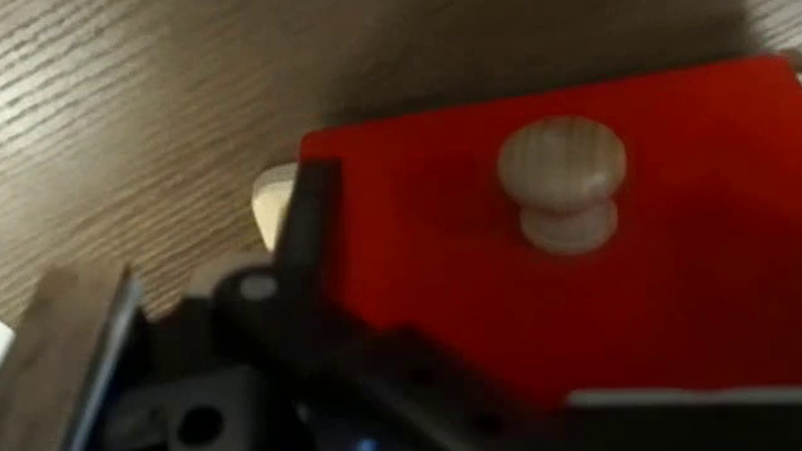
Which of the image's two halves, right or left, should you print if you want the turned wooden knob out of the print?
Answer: left
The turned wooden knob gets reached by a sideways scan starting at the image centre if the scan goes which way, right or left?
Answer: right
